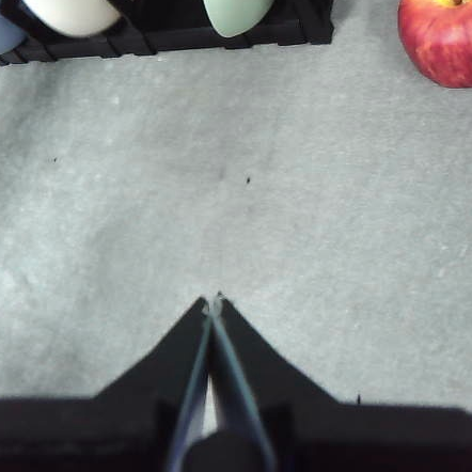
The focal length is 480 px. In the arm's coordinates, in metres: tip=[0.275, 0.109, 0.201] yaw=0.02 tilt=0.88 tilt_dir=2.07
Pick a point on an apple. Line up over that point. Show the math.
Apple: at (469, 12)
Where the gripper would land: (366, 363)
Offset right in the picture ~ 0.085 m
Offset up in the picture ~ 0.167 m
Picture right, in the arm's axes = (cos(yaw), sin(yaw)) = (cos(0.02), sin(0.02)) = (1.000, 0.020)
Picture up, in the arm's axes = (-sin(yaw), cos(yaw)) = (-0.020, 1.000)
Move = offset right * picture right + offset up * picture up = 0.085 * (1.000, 0.020) + 0.167 * (-0.020, 1.000) = (0.082, 0.169) m
Goal = tip + move = (0.275, 0.109) + (0.082, 0.169) = (0.357, 0.278) m
Length of the move = sqrt(0.082**2 + 0.169**2) = 0.188 m
Lined up to begin with (within 0.02 m)? 0.188 >= 0.02, so no
